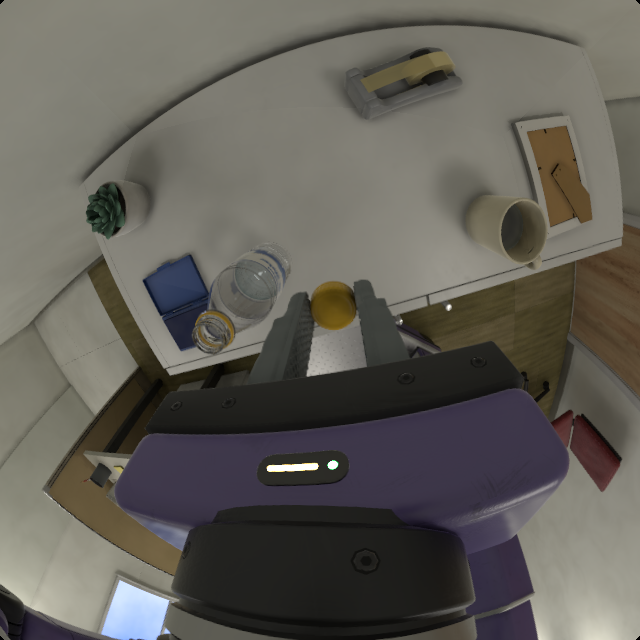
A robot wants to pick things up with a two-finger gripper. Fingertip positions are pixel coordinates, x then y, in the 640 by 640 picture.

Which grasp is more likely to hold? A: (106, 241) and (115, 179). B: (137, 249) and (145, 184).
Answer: A

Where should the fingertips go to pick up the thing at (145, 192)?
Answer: [[102, 181], [117, 240]]

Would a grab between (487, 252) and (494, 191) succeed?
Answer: Yes

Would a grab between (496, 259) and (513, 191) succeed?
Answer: Yes

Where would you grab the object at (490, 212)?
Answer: [[485, 252], [496, 191]]

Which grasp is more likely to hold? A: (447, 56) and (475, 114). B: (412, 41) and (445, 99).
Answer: B

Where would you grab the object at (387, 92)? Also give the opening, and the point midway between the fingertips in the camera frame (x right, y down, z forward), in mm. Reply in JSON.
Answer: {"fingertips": [[383, 53], [394, 115]], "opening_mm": 89, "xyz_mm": [81, -278, 225]}

